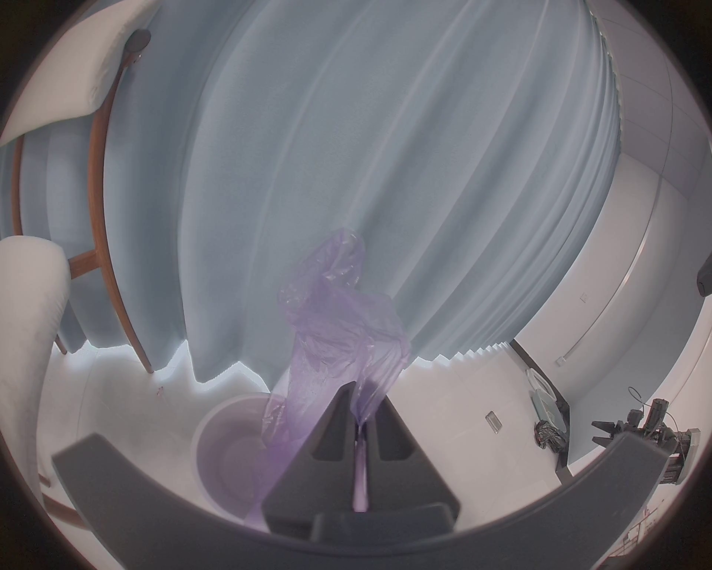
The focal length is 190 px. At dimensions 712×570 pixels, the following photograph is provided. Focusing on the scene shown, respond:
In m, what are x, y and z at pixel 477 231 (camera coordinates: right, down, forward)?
(0.306, -0.137, 0.429)

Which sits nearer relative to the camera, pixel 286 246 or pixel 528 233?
pixel 286 246

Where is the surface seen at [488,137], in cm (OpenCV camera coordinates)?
(23.5, -26.6, 24.8)

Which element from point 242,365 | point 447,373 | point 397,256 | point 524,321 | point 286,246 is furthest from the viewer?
point 524,321

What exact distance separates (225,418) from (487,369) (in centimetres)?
157.0

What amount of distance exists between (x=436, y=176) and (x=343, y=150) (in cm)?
17.8

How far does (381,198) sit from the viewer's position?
351 mm

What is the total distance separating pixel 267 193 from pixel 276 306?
0.204m

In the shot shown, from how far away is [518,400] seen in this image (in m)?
1.028

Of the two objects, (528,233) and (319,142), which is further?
(528,233)

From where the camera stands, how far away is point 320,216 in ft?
0.890

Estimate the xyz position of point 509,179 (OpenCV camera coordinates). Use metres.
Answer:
(0.374, -0.259, 0.355)

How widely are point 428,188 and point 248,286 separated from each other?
15.64 inches

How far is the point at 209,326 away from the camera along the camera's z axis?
31.7cm

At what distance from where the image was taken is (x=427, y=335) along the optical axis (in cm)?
72.1

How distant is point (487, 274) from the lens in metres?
0.584

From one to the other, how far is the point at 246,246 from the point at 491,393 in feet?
4.812

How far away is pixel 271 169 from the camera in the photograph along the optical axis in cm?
25.2

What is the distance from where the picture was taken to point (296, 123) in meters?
0.228

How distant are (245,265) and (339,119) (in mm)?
291

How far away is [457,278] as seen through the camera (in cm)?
48.6

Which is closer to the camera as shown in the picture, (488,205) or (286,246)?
(286,246)

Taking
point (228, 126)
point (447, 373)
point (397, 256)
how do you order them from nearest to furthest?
1. point (228, 126)
2. point (397, 256)
3. point (447, 373)
